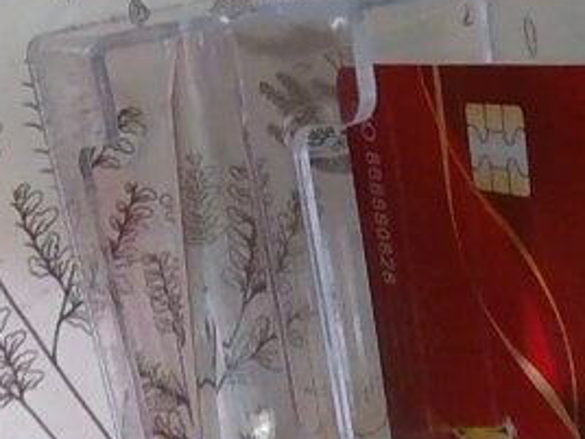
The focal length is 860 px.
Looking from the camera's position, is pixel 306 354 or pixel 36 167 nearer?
pixel 36 167

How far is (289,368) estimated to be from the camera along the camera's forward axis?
155mm

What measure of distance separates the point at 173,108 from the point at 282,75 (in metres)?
0.019

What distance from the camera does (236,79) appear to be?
0.463 ft

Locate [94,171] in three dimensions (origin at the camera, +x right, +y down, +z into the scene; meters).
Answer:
(-0.032, -0.008, 0.136)

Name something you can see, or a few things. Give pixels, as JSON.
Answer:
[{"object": "clear plastic tray", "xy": [188, 206]}]

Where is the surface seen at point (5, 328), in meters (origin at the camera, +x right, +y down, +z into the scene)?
(-0.047, 0.018, 0.136)

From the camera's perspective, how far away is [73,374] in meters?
0.143

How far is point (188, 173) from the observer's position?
0.466 feet

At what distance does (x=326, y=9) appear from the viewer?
0.449 feet

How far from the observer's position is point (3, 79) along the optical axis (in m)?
0.127

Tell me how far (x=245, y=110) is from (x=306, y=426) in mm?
59

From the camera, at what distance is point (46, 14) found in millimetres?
127

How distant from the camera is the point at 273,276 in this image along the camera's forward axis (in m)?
0.150

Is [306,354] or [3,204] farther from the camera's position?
[306,354]

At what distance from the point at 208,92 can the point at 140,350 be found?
46 millimetres

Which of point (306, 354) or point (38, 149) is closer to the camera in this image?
point (38, 149)
